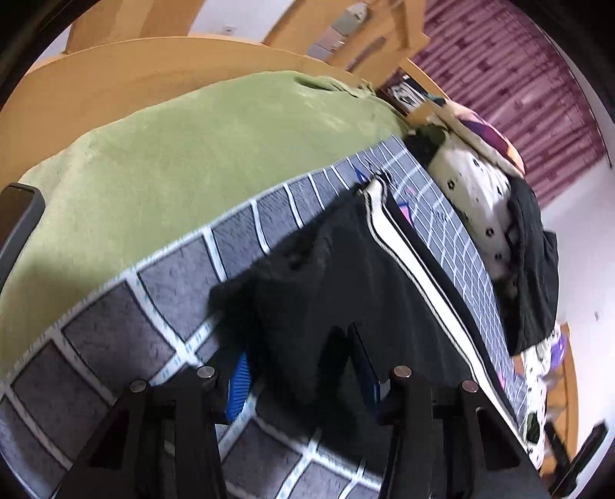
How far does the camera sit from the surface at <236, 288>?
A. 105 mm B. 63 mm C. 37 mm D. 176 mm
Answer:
A.
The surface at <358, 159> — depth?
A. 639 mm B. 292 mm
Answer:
B.
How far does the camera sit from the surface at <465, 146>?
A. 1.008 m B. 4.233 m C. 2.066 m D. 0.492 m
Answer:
D.
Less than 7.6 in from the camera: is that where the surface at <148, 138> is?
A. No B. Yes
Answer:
B.
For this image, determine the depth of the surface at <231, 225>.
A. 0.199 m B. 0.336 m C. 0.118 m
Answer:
C.
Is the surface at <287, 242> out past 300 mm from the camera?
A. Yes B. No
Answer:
B.
